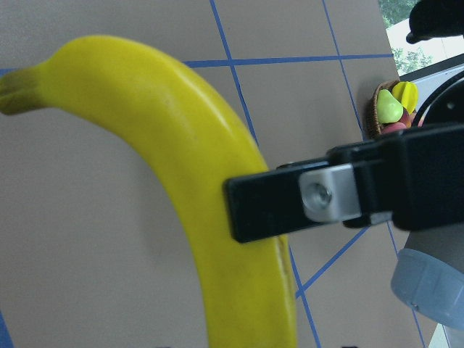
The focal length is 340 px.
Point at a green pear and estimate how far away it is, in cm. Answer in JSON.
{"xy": [388, 106], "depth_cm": 81.6}
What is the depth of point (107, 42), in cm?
12.0
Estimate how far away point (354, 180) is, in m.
0.103
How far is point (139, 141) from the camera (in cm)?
12.0
